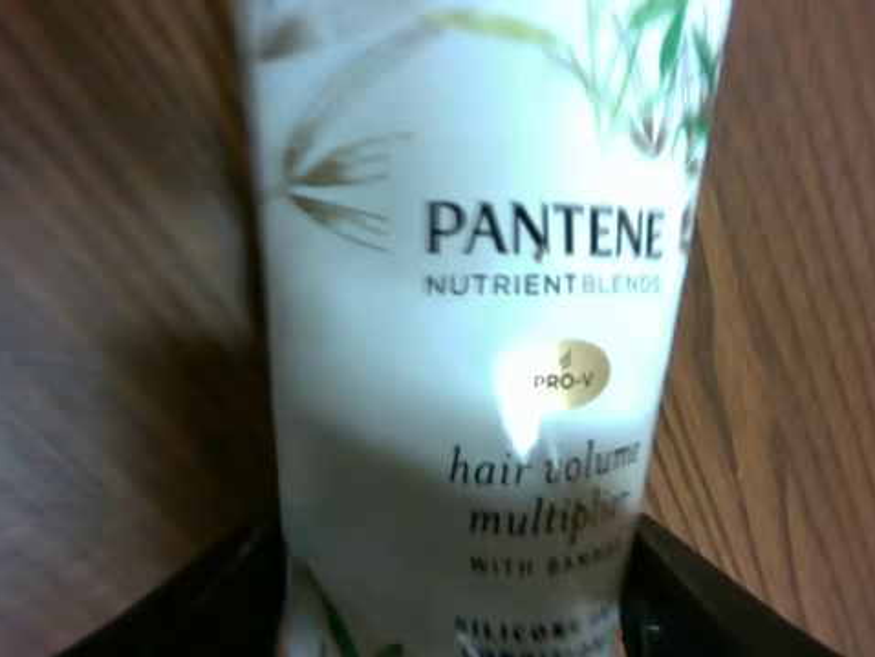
To aim straight at the white tube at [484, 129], how far up or down in the gripper's own frame should the gripper travel in inches? Tell me briefly.
Answer:
You need 2.5 inches up.
